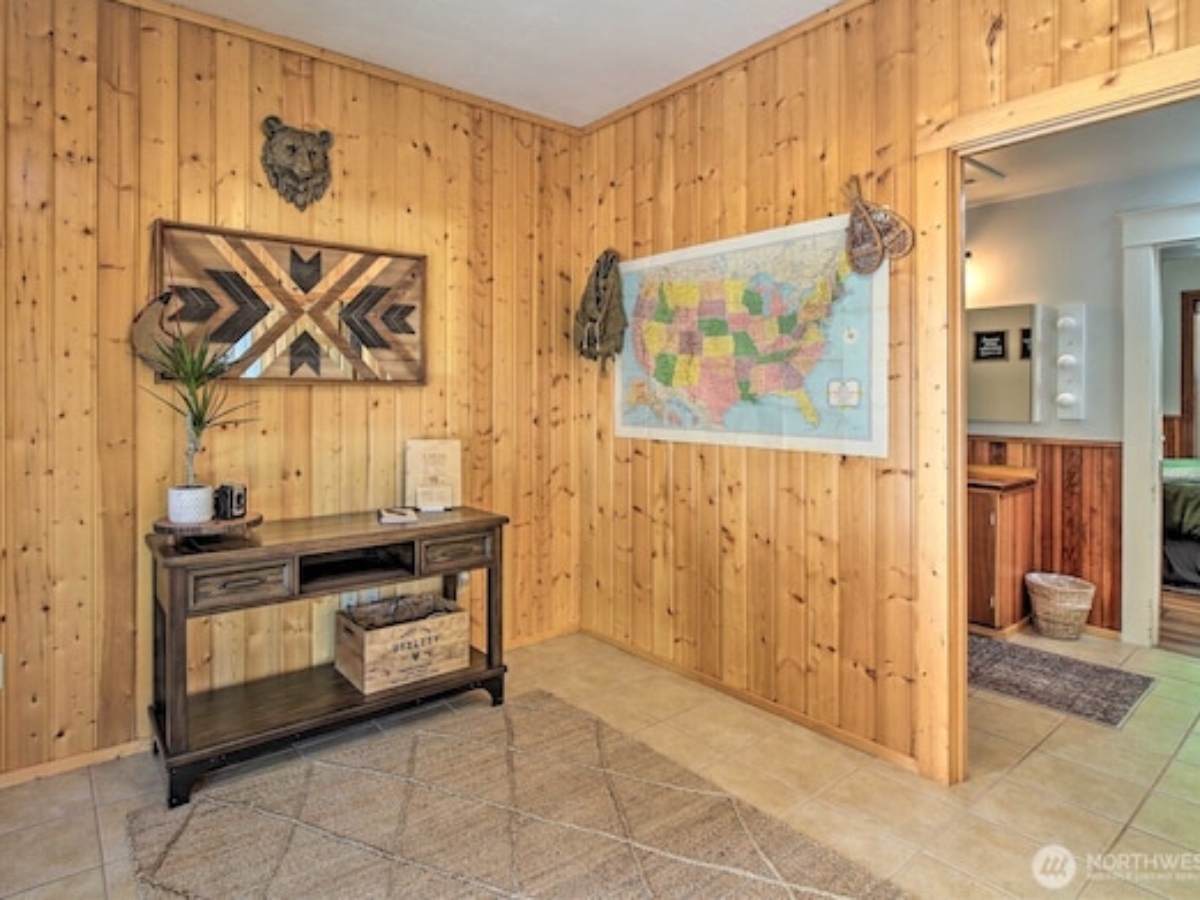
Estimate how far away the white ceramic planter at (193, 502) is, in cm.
241.6
